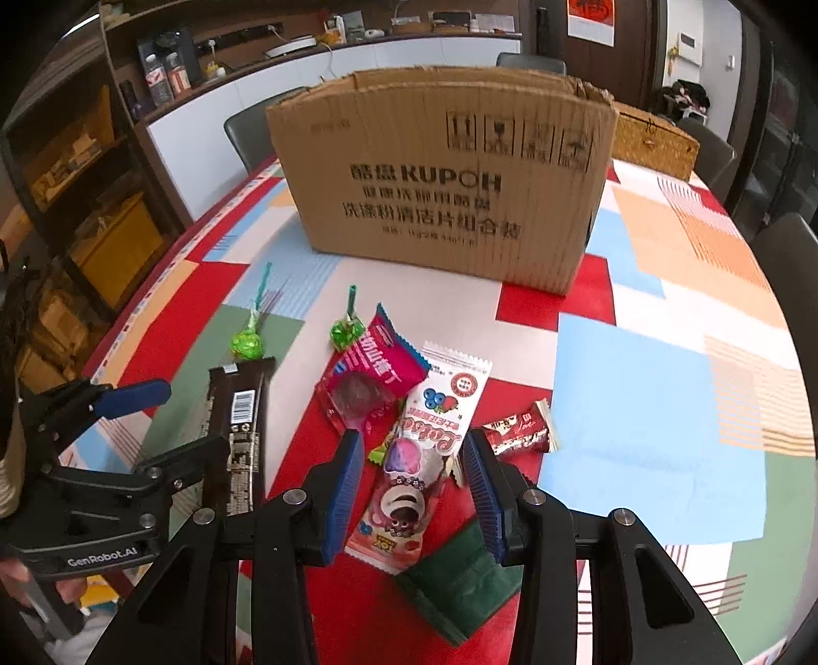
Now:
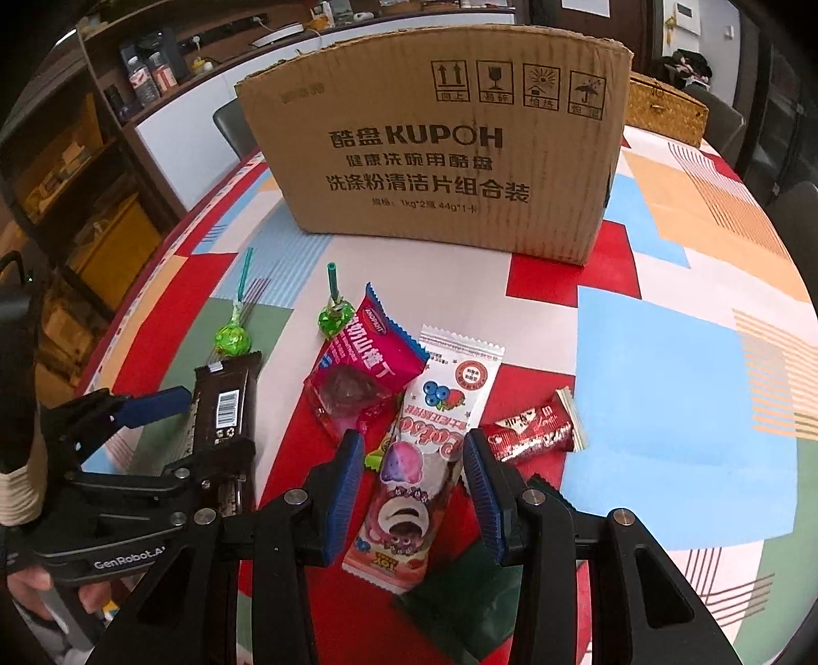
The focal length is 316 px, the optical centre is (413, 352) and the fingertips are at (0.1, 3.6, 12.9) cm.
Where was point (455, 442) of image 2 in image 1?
[449, 439]
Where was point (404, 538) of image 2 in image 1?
[402, 521]
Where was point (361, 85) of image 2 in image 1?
[383, 126]
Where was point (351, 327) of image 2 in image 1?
[364, 340]
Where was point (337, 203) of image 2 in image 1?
[350, 228]
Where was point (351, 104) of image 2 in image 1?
[372, 141]
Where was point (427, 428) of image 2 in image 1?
[425, 427]
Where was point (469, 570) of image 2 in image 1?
[459, 550]
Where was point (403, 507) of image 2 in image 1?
[403, 494]
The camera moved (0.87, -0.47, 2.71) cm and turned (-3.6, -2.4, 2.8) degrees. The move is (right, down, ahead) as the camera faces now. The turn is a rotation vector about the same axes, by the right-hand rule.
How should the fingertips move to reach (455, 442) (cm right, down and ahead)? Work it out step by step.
Same point in image 1: (449, 439)
Lens distortion: small
Corrected for the turn = (449, 439) rotated by (3.6, 2.4, -2.8) degrees = (466, 416)
Parallax in y = 416 - 442 = -26 px
Pixels from centre = 416 - 352 = 64 px
Depth = (focal length × move down - pixels from centre × move ahead) / parallax = (316 × (-0.47) - 64 × 2.71) / (-26) = (-148.52 - 173.44) / (-26) = -321.96 / (-26) = 12.4 cm
Right of the camera ≈ 1.7 cm
Down from the camera ≈ 3.7 cm
From the fingertips = (right, down, depth) - fingertips = (1.7, 3.7, 12.4) - (0.1, 3.6, 12.9) = (1.6, 0.1, -0.5) cm
Would closing now pinch that exact spot? yes
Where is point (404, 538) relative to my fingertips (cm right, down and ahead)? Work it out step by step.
Same point in image 1: (402, 521)
Lens distortion: large, but it mostly cancels out here
Corrected for the turn = (402, 521) rotated by (3.6, 2.4, -2.8) degrees = (423, 496)
Parallax in y = 496 - 538 = -42 px
Pixels from centre = 496 - 352 = 144 px
Depth = (focal length × move down - pixels from centre × move ahead) / parallax = (316 × (-0.47) - 144 × 2.71) / (-42) = (-148.52 - 390.24) / (-42) = -538.76 / (-42) = 12.8 cm
Right of the camera ≈ -0.4 cm
Down from the camera ≈ 8.6 cm
From the fingertips = (right, down, depth) - fingertips = (-0.4, 8.6, 12.8) - (0.1, 3.6, 12.9) = (-0.5, 5.0, -0.1) cm
Would closing now pinch that exact spot? no
